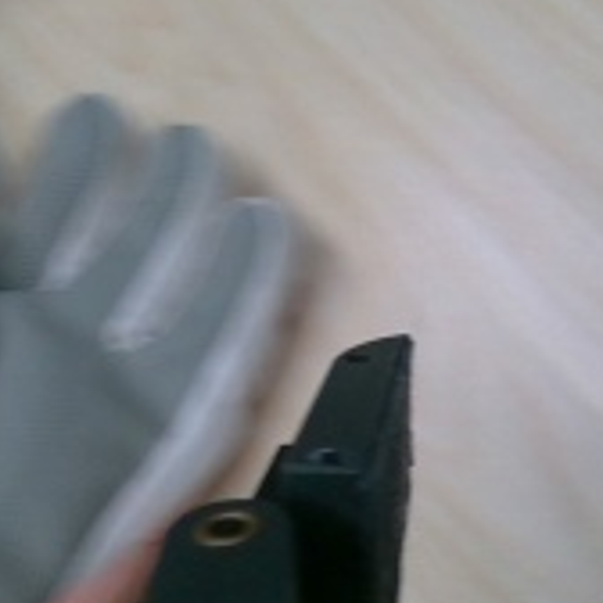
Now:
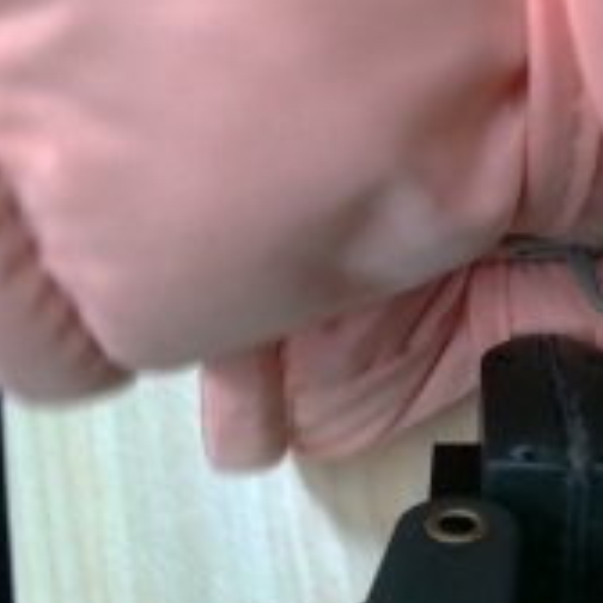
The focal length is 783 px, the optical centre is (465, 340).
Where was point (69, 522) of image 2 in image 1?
out of view
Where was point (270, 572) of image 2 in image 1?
out of view
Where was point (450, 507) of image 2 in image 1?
on the gripper
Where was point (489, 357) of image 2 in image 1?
on the gripper
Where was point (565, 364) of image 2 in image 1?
on the gripper
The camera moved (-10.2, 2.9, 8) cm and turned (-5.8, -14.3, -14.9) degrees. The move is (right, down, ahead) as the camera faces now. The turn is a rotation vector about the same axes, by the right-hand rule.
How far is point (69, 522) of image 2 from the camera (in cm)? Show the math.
Same point in image 1: out of view, so can't triangulate
Estimated depth ≈ 14.0 cm
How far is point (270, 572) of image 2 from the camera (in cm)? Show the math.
Same point in image 1: out of view, so can't triangulate
Estimated depth ≈ 12.7 cm
